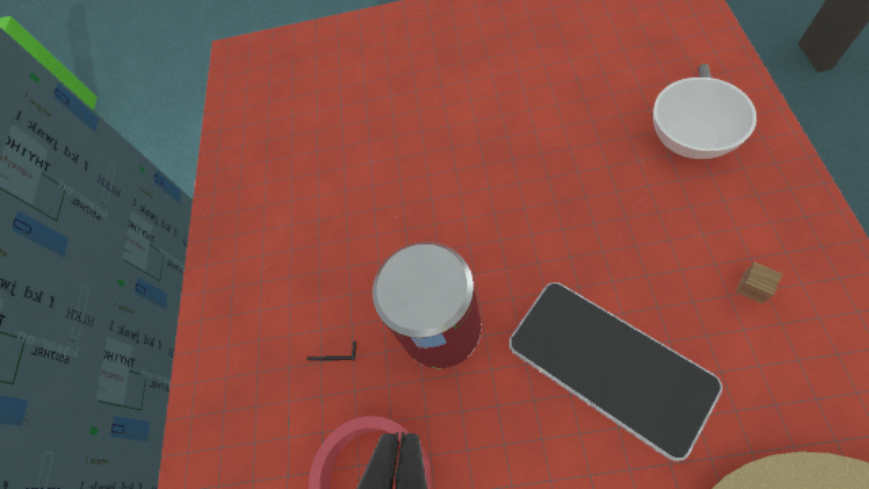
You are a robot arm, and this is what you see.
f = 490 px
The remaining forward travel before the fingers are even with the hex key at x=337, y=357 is 29.7 centimetres.
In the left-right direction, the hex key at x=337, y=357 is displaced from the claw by 8.0 centimetres left.
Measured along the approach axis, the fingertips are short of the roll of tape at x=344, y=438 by 24.3 centimetres.
